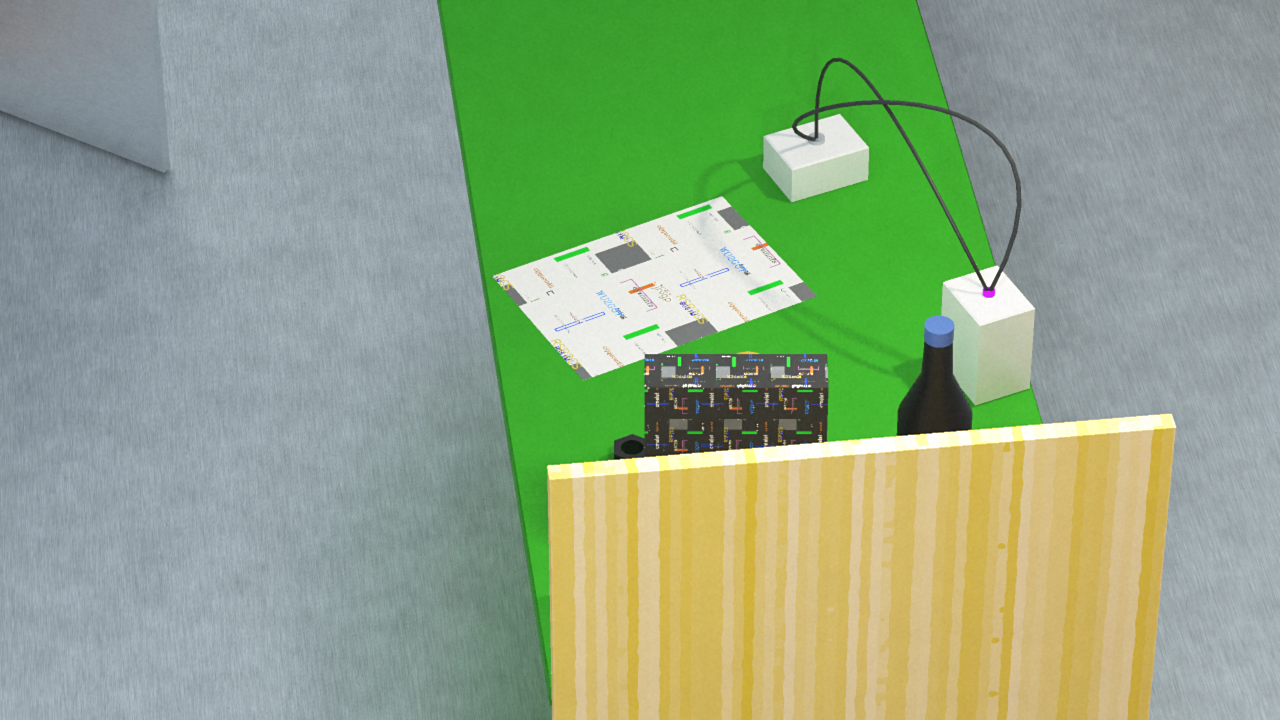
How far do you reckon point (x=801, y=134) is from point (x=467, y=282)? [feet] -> It's about 3.5 ft.
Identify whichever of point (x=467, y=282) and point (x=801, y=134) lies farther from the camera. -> Point (x=467, y=282) lies farther out.
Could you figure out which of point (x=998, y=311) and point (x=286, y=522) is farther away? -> It would be point (x=286, y=522).
